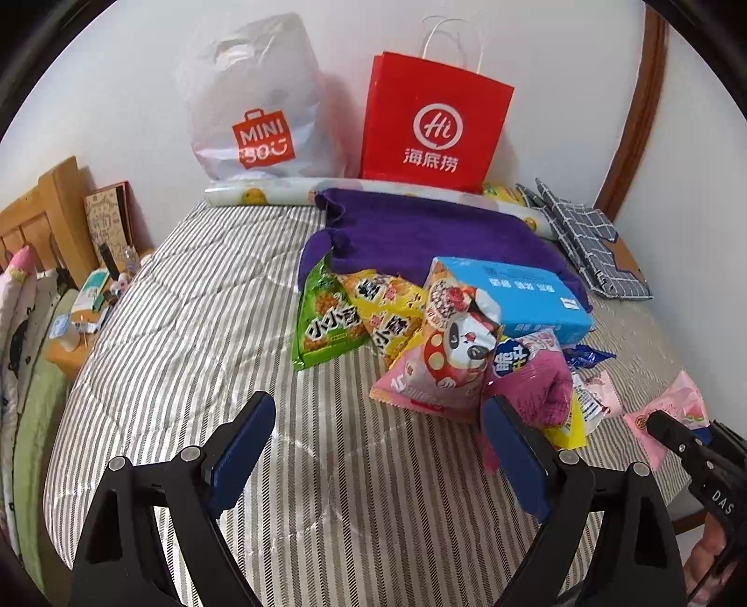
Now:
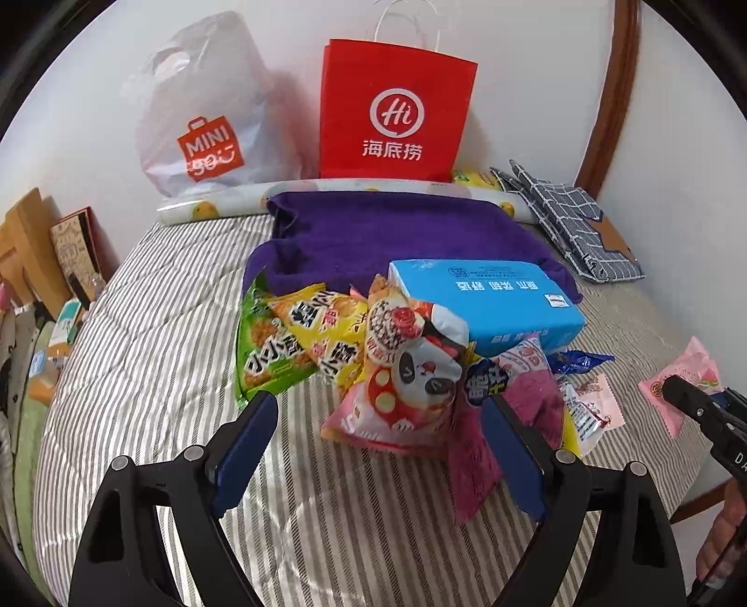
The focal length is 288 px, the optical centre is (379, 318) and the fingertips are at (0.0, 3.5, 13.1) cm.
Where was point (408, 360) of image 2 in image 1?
[455, 330]
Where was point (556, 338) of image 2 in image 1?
[567, 335]
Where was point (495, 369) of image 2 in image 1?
[518, 347]
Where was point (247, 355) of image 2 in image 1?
[309, 322]
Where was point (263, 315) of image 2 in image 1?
[327, 289]
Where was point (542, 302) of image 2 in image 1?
[557, 303]
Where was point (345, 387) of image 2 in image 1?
[391, 357]
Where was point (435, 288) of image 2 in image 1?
[473, 281]
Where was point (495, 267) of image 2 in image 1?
[520, 271]
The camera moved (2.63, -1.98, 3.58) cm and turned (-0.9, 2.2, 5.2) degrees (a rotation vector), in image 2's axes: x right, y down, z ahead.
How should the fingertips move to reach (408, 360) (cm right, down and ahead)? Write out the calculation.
In image 1: (455, 330)
Lens distortion: small
Without the rotation = (455, 330) rotated by (0.9, -2.2, -5.2) degrees = (444, 319)
Disparity in y = 319 - 360 = -41 px
Pixels from centre = 319 - 318 = 1 px
Depth = (focal length * move down - pixels from centre * move ahead) / disparity = (288 * (-1.98) - 1 * 3.58) / (-41) = (-570.24 - 3.58) / (-41) = -573.82 / (-41) = 14.0 cm
Right of the camera = (x - centre x) * depth / focal length = (408 - 379) * 14.0 / 288 = 1.4 cm
Down from the camera = (y - centre y) * depth / focal length = (360 - 318) * 14.0 / 288 = 2.0 cm
Offset = (right, down, depth) - fingertips = (1.4, 2.0, 14.0) - (0.0, 3.5, 13.1) = (1.4, -1.5, 0.9) cm
Would closing now pinch that exact spot? maybe
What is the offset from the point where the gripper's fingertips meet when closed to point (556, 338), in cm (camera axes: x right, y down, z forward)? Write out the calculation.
In image 1: (567, 335)
Lens distortion: too large to triangulate
Depth: about 20.2 cm
Right of the camera: about 14.4 cm
Down from the camera: about 1.7 cm
Offset = (right, down, depth) - fingertips = (14.4, 1.7, 20.2) - (0.0, 3.5, 13.1) = (14.4, -1.8, 7.1) cm
Would closing now pinch that exact spot? no
